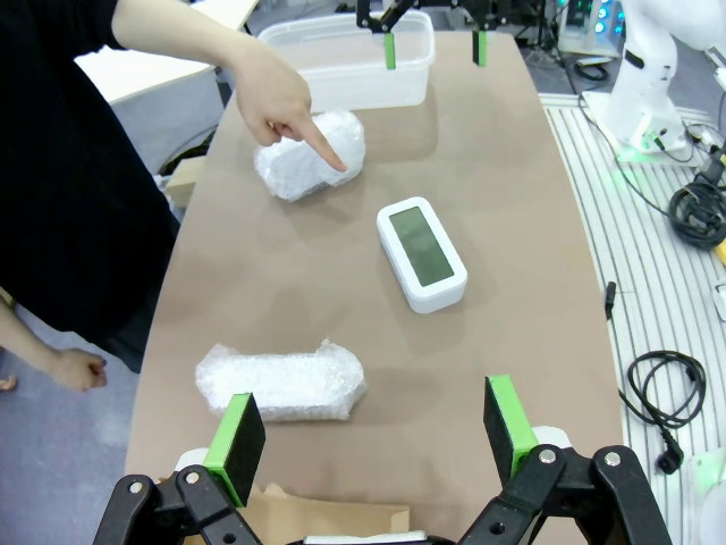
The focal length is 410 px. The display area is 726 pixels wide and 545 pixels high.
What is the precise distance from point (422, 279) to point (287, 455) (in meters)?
0.246

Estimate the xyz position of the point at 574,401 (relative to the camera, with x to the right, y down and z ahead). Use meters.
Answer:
(0.230, 0.136, 0.407)

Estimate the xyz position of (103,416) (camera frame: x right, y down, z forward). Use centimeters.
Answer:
(-111.8, 57.9, 143.2)

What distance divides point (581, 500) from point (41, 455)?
7.136 feet

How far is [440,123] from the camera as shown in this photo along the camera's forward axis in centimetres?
64.1

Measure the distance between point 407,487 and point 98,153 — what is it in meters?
0.625

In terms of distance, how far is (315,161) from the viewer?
21.50 inches

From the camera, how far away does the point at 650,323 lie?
1.847ft

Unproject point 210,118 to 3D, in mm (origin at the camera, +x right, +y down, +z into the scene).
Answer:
(-908, -927, 2146)

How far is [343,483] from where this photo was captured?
399 millimetres

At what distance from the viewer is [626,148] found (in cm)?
73.1

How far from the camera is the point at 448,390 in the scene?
435 mm

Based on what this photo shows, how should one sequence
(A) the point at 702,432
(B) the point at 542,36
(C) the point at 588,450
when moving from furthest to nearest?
(B) the point at 542,36 → (A) the point at 702,432 → (C) the point at 588,450

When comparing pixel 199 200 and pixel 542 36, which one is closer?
pixel 199 200

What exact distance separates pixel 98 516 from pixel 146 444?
136.1 cm

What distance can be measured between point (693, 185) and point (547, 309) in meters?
0.542

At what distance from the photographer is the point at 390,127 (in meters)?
0.648

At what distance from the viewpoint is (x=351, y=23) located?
69.0cm

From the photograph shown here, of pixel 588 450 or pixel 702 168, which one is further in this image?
pixel 702 168

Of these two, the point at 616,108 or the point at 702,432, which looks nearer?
the point at 702,432

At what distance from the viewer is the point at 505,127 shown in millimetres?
620

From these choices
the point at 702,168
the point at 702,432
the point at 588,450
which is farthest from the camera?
the point at 702,168

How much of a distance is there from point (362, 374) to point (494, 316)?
0.186 m
